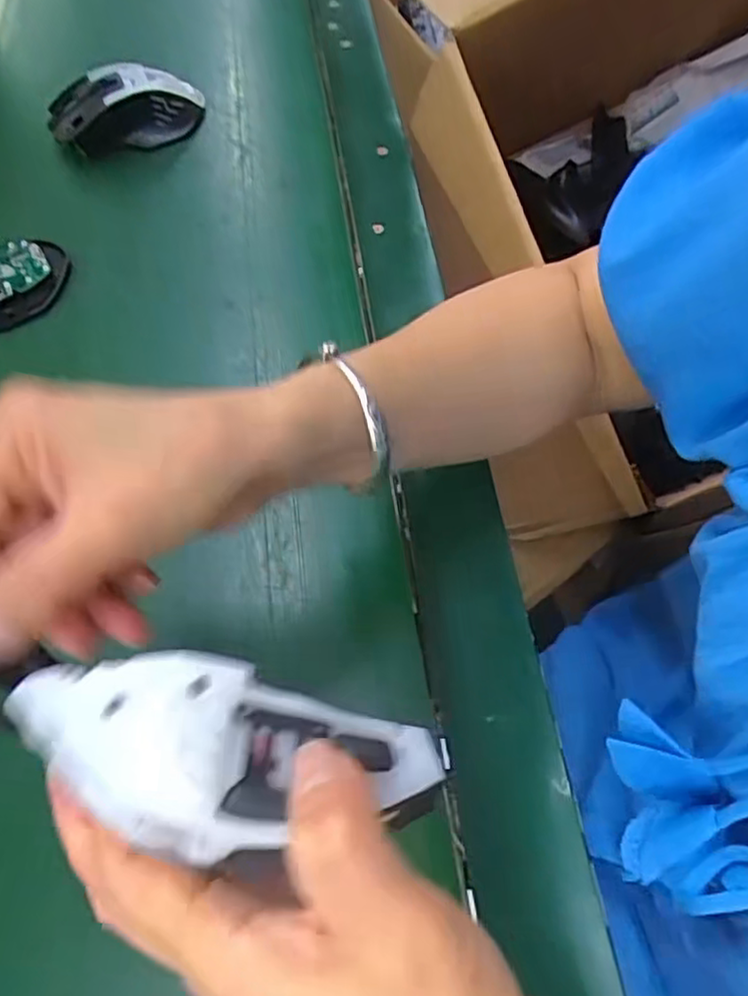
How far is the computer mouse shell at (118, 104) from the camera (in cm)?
53.7
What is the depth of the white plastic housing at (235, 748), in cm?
17.0
